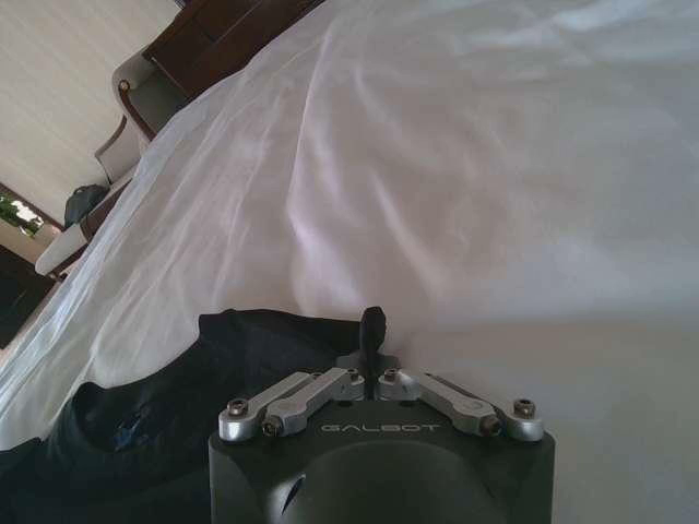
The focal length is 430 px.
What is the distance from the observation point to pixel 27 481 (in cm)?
34.2

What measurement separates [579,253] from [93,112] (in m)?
3.87

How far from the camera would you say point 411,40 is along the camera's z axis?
0.44 metres

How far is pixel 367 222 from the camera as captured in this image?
0.29 meters

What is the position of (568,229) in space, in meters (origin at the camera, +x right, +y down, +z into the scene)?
(0.102, -0.017, 0.195)

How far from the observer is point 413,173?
0.970 feet

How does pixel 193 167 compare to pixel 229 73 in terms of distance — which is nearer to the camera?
pixel 193 167

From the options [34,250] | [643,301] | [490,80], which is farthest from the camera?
[34,250]

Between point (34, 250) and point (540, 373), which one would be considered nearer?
point (540, 373)

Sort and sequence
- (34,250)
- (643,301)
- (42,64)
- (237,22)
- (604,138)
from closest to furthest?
(643,301) < (604,138) < (237,22) < (42,64) < (34,250)

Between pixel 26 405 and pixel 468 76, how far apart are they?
542mm

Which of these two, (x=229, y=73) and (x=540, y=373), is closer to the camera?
(x=540, y=373)

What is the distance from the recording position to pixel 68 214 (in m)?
3.34

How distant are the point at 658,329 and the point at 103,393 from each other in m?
0.40

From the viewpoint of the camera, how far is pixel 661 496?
0.12m

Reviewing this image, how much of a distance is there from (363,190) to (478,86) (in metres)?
0.12

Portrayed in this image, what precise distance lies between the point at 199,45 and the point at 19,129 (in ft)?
6.26

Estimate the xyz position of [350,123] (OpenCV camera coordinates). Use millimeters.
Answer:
(5, -132, 396)

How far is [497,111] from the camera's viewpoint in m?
0.28

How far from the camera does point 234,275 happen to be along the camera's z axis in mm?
356

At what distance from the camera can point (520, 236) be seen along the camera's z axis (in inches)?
8.27

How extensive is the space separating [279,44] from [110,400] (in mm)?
921

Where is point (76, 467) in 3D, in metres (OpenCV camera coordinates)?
(-0.205, 0.154, 0.323)
